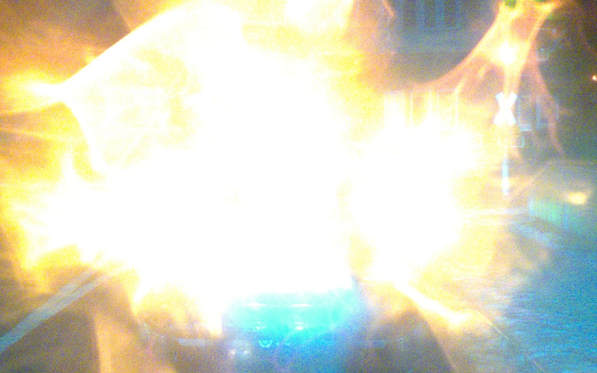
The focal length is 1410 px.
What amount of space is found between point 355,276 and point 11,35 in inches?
2551

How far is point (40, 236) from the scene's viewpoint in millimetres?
54654

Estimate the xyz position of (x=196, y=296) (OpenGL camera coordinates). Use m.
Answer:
(-0.58, -0.62, -8.06)

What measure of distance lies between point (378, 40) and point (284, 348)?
151 feet

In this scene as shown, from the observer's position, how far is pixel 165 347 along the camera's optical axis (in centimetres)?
804

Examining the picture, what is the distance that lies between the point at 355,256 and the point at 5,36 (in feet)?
212

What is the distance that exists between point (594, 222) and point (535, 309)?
18.0ft

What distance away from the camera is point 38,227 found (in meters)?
55.0

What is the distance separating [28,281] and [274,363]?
667 centimetres

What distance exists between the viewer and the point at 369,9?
5322cm

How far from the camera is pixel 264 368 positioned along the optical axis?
314 inches

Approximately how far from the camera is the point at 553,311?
36.4 feet

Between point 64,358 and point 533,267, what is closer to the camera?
point 64,358

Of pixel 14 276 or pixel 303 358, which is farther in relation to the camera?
pixel 14 276

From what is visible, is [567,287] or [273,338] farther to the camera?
[567,287]

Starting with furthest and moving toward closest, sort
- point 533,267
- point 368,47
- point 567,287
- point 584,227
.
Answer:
point 368,47 → point 584,227 → point 533,267 → point 567,287

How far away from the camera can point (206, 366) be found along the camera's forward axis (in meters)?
7.98

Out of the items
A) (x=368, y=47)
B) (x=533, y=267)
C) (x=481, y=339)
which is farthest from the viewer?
(x=368, y=47)

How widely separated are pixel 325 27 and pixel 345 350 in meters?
46.2

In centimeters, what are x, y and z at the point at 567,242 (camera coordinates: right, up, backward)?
(331, -68, -1738)

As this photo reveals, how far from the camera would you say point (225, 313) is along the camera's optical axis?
7979 mm

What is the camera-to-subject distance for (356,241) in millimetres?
8065

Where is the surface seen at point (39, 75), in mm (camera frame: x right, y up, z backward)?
(-10023, 4274, -54343)
